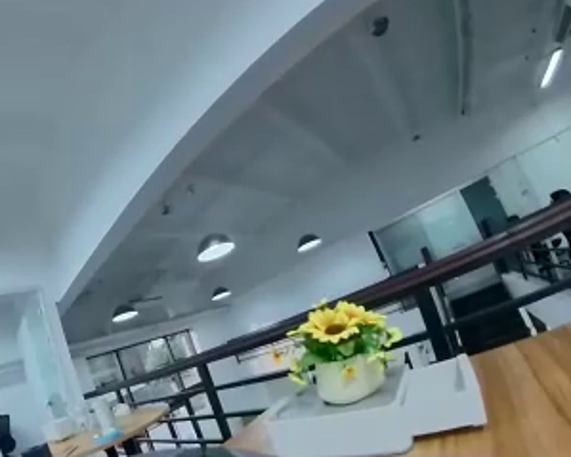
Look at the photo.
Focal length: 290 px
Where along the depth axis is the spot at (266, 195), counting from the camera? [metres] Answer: 5.87 meters
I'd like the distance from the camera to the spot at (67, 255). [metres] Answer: 2.41 meters
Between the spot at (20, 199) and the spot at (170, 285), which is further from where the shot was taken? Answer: the spot at (170, 285)
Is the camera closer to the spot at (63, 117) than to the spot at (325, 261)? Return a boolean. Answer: true
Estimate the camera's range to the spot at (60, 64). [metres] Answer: 1.98 meters
